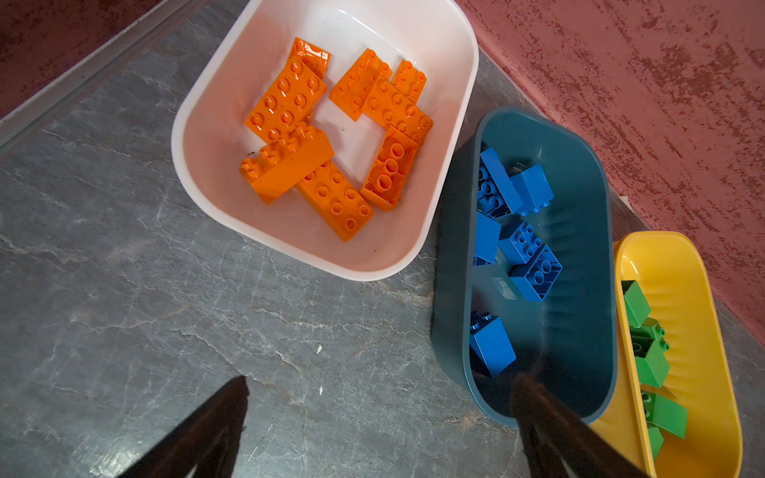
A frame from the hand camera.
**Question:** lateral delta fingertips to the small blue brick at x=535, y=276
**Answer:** right: 16.2 cm

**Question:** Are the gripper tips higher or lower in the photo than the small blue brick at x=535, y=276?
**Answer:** lower

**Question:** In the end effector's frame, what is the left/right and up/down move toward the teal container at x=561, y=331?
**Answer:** right: 19.2 cm, down: 12.0 cm

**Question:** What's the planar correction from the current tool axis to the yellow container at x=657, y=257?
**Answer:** right: 35.0 cm, down: 8.4 cm

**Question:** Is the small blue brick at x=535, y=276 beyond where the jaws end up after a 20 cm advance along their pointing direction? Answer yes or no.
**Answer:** no

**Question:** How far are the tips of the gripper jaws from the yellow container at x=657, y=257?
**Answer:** 42.4 cm

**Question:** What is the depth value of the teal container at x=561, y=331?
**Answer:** 28.0 cm

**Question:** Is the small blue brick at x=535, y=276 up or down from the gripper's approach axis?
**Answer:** down

